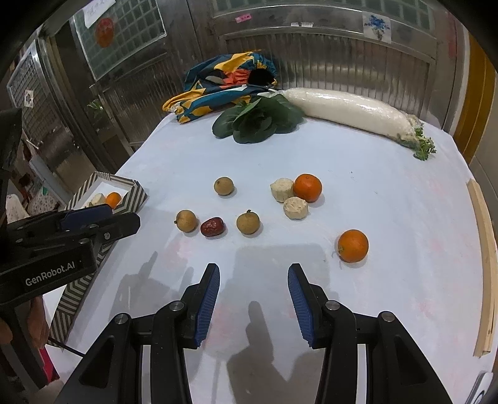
To pick up the small orange at pixel (307, 187), how wide is it across? -> 0.033 meters.
Tell me which of the colourful fabric at pixel (217, 82) and the dark red wrinkled date at pixel (211, 227) is more distant from the lens. -> The colourful fabric.
What is the depth value of the small orange at pixel (307, 187)? -> 0.205 meters.
